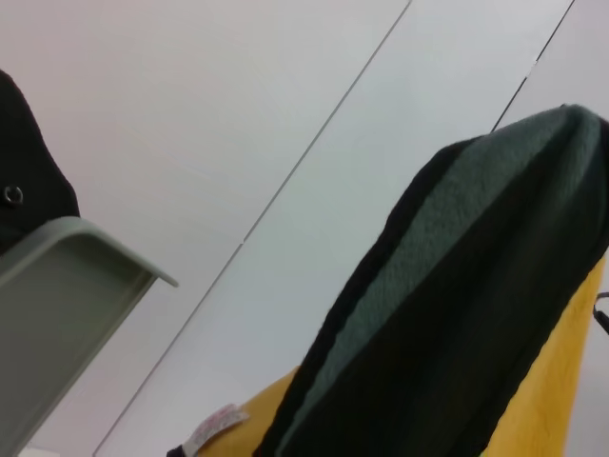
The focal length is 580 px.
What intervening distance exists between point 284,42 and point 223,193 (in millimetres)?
164

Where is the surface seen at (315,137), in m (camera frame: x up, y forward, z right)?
(0.106, 0.654, 0.019)

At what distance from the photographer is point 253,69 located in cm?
56.7

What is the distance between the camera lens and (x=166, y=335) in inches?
23.34

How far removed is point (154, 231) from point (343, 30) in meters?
0.296

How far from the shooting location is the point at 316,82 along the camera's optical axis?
62.6 centimetres

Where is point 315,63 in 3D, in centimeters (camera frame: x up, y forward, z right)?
(17.8, 61.7, 1.8)

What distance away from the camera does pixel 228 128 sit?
1.861 ft

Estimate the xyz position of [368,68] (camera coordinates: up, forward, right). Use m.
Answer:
(0.191, 0.680, 0.082)

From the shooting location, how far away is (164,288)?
0.576m

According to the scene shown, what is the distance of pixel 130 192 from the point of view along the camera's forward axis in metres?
0.519

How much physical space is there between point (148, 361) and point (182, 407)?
0.077m

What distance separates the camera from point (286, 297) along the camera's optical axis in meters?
0.690

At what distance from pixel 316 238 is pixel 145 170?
0.245 meters

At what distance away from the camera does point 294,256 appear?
0.682 m

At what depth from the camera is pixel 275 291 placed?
67.7cm

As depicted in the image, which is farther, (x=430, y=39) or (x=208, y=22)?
(x=430, y=39)

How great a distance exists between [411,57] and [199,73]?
1.009ft

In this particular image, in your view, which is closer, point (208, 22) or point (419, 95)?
point (208, 22)

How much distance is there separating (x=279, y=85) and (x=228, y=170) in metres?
0.102
